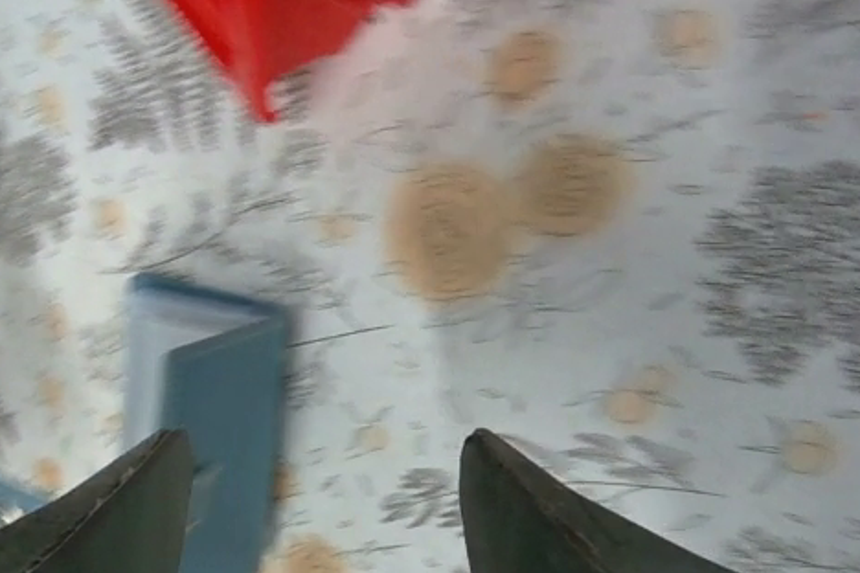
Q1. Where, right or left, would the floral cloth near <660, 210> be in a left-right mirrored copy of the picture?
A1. left

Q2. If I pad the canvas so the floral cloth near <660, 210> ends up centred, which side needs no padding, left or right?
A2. left

